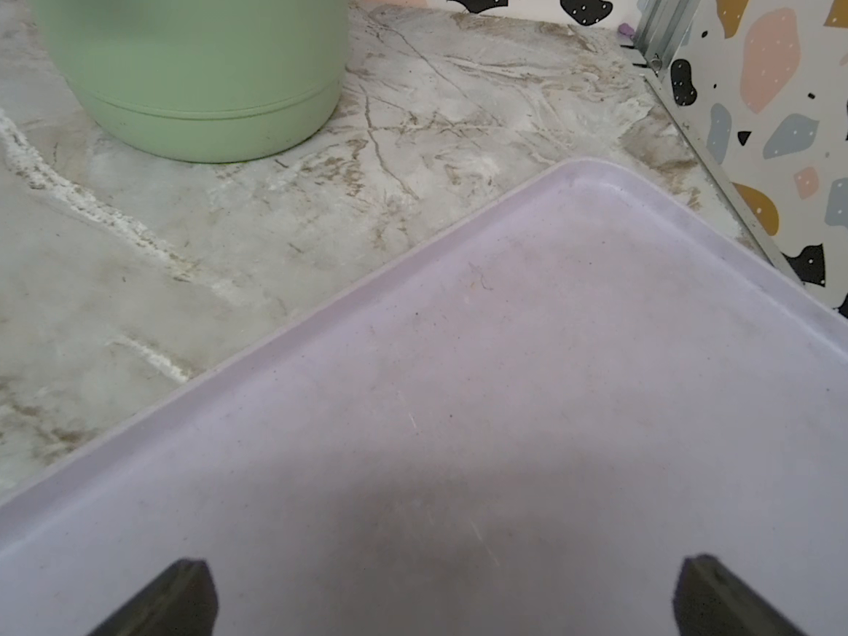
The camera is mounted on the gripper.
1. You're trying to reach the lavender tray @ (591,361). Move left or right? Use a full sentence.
With the gripper as reference, the lavender tray @ (591,361) sits to the right.
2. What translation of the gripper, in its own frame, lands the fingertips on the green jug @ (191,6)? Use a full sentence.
You'd move 9.5 centimetres to the left, 9.9 centimetres up and 14.0 centimetres forward.
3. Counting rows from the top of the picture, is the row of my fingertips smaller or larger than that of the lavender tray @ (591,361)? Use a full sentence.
The row number is larger for the fingertips.
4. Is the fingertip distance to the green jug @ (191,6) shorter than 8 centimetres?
no
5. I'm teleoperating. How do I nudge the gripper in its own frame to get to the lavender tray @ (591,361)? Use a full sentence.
Shift 5.8 centimetres to the right, 2.2 centimetres down and 10.9 centimetres forward.
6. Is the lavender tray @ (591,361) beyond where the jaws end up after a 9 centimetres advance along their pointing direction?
yes
